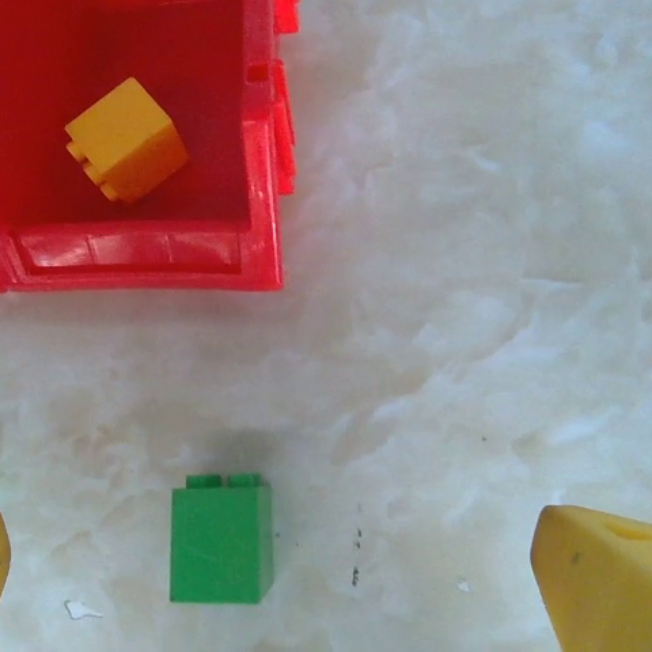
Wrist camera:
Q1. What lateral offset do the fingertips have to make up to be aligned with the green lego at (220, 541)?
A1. left: 1.7 cm

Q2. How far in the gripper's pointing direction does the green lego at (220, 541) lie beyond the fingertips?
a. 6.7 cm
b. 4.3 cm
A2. a

